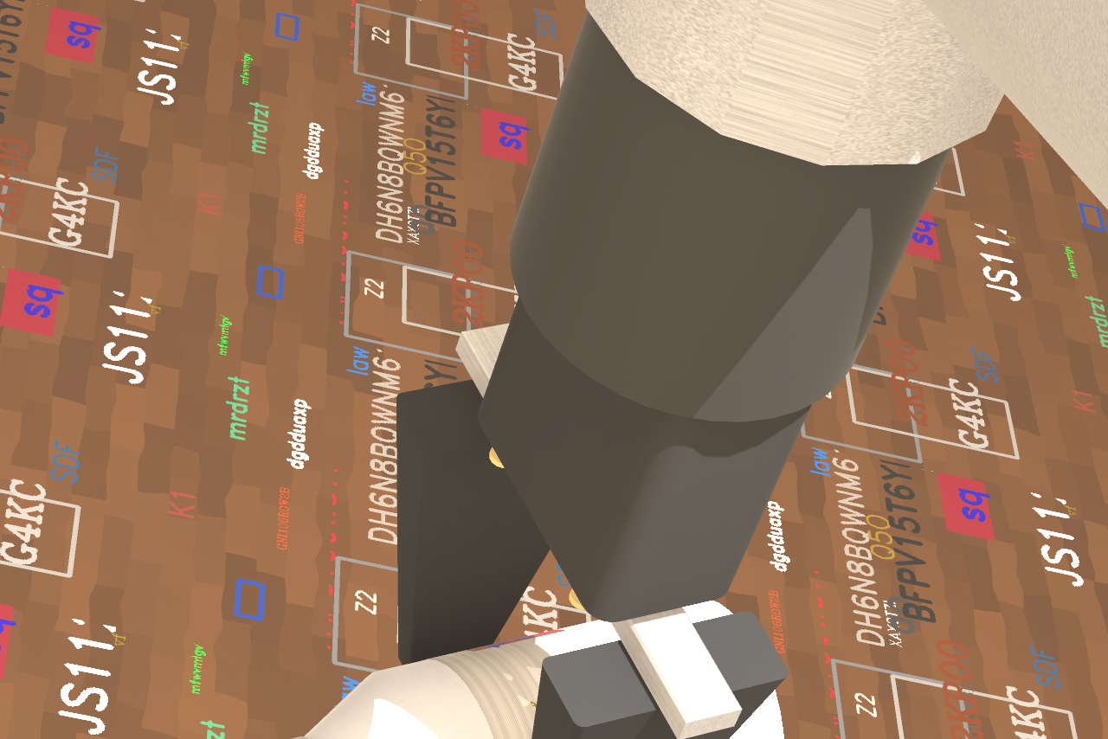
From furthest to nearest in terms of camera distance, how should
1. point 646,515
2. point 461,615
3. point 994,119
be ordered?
1. point 994,119
2. point 461,615
3. point 646,515

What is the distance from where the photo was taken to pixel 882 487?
8.851 ft

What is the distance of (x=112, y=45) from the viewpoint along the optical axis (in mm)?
2864

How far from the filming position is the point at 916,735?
2478mm

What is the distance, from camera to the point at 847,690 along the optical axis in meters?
2.495

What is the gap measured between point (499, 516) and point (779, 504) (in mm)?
1983

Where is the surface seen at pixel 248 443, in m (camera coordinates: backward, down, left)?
(-2.516, 0.053, 0.218)

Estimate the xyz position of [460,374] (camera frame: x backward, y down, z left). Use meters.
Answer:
(-2.653, 0.004, 0.071)

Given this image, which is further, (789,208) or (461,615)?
(461,615)

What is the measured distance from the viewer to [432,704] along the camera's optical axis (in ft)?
2.194

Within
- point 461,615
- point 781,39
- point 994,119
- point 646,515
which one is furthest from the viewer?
point 994,119

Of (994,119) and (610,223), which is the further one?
(994,119)

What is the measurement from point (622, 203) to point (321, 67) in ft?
7.867

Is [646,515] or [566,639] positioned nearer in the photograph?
[646,515]

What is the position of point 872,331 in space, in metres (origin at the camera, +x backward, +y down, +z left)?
(-2.862, -0.031, -0.259)

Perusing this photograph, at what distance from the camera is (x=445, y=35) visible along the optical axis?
119.13 inches

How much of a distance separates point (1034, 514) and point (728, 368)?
7.197 ft

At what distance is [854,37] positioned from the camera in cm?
50.9

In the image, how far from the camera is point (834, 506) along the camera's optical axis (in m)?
2.661

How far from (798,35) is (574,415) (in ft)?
0.381

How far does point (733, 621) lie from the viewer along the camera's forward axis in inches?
25.02

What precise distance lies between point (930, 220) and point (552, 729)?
7.968ft

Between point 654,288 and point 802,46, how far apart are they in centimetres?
6.0
